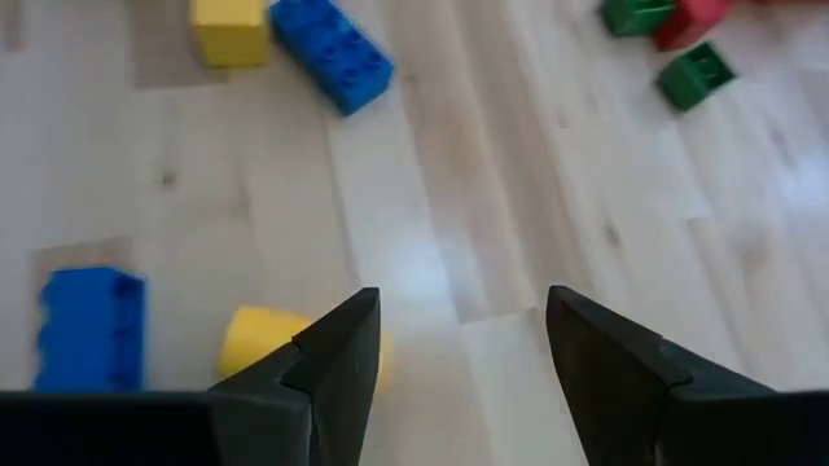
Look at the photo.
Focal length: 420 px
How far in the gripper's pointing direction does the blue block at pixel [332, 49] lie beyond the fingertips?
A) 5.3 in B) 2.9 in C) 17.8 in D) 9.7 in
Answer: A
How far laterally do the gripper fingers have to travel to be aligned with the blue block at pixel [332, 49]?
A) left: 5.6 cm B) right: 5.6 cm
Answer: A
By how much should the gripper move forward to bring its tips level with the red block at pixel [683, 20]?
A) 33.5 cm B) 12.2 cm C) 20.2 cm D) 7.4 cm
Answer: C
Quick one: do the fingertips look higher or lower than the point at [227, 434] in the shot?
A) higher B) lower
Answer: A
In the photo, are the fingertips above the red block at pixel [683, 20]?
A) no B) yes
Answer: A
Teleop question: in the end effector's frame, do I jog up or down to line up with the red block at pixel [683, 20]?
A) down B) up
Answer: B
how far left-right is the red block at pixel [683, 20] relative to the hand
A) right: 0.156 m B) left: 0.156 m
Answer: A
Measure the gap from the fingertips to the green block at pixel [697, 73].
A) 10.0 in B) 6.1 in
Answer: A
